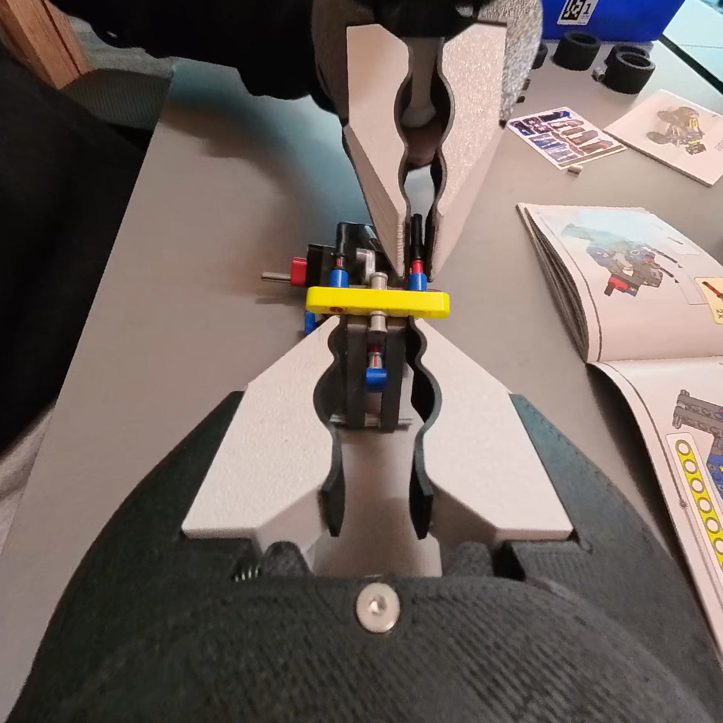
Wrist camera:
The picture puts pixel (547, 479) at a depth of 7 cm.
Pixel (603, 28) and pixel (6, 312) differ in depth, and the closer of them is pixel (6, 312).
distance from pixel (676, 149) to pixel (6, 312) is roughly 51 cm
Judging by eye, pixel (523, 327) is 21 cm from the camera.
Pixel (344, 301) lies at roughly 14 cm from the camera.
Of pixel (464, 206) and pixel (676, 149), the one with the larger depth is pixel (676, 149).
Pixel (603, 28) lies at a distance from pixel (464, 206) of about 52 cm.
